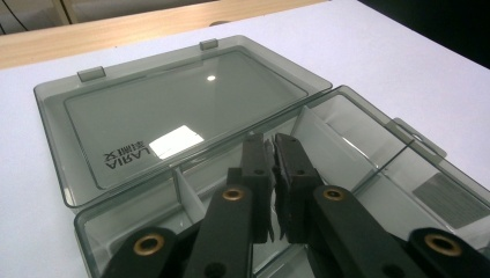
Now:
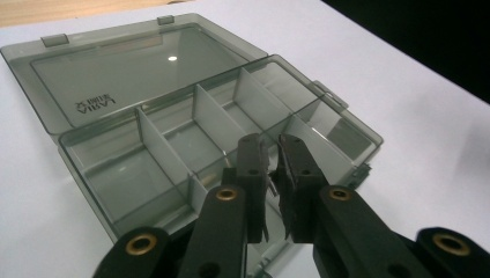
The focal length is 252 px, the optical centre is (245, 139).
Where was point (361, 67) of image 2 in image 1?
[440, 92]
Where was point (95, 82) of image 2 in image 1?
[130, 123]
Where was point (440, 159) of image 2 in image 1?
out of view
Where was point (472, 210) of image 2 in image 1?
out of view
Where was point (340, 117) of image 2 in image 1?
[437, 171]
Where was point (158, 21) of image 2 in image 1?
[201, 46]
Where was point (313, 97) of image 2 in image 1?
[398, 143]
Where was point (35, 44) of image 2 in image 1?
[70, 80]
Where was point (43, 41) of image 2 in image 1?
[79, 75]
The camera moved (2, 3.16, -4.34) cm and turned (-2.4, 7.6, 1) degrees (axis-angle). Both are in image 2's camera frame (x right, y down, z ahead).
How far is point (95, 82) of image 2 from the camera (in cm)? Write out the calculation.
Match in image 1: (130, 123)
Lens distortion: small
Corrected for the turn = (130, 123) rotated by (2.4, -7.6, -1) degrees = (86, 113)
Shift in y = 113 - 82 = 31 px
Pixels from centre = 113 - 139 = -26 px
Depth = (focal length · move down - pixels from centre · move ahead) / shift = (252 · 3.16 - (-26) · (-4.34)) / 31 = (796.32 - 112.84) / 31 = 683.48 / 31 = 22.0 cm
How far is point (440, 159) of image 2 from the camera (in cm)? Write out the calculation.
Match in image 1: out of view, so can't triangulate
Depth ≈ 27.5 cm
